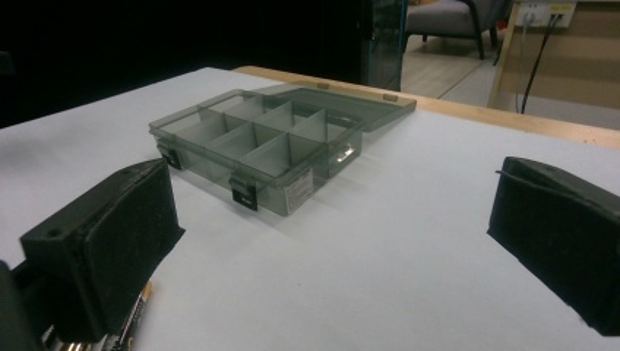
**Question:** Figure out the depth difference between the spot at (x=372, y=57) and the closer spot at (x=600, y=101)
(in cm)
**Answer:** 65 cm

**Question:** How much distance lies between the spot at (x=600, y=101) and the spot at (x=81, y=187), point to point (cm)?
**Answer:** 156 cm

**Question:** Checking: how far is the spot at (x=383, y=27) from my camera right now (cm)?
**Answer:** 184 cm

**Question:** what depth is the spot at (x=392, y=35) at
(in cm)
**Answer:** 200 cm

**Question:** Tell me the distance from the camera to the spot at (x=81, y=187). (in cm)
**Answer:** 32 cm

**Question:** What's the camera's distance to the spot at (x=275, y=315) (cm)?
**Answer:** 19 cm

